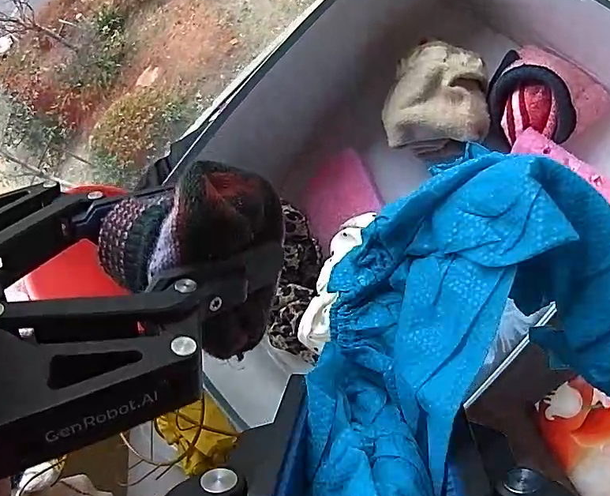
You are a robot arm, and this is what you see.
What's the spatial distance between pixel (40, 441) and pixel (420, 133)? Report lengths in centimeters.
25.3cm

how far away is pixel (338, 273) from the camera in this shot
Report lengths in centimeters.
11.5cm

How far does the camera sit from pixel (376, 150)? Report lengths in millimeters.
329mm

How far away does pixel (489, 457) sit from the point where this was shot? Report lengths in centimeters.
8.1cm

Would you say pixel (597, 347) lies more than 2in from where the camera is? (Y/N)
Y

